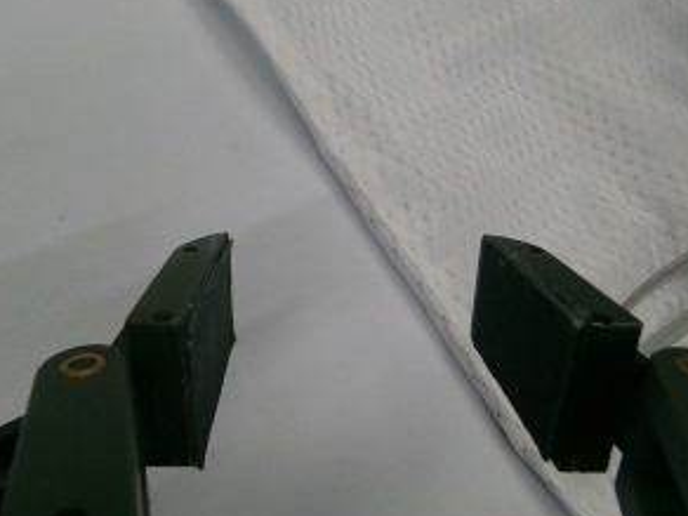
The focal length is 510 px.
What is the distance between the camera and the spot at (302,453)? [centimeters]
Approximately 14 cm
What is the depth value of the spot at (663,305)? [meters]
Approximately 0.21 m
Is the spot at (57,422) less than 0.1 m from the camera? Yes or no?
Yes
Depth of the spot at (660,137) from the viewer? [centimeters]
Approximately 24 cm
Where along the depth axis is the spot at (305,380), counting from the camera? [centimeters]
Approximately 14 cm
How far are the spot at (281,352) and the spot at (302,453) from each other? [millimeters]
Approximately 28 mm
